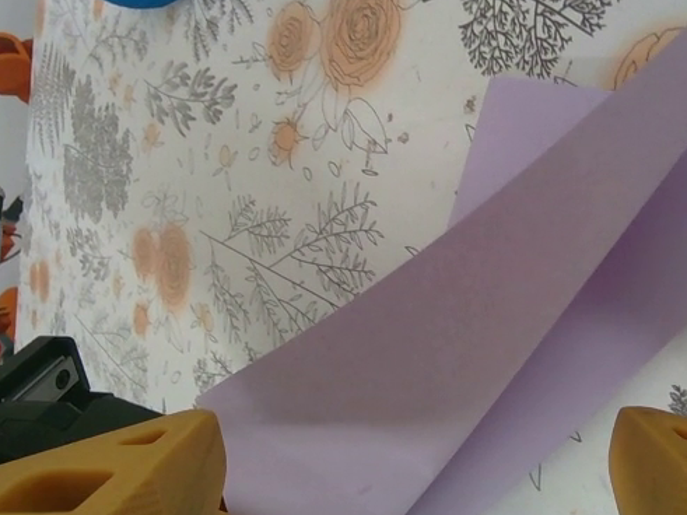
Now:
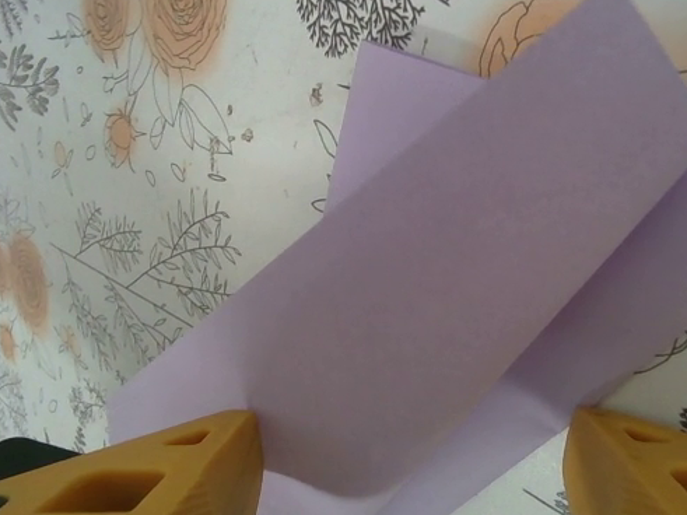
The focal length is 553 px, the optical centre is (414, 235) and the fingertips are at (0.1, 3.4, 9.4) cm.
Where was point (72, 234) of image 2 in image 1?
[223, 223]
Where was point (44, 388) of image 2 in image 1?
[169, 361]
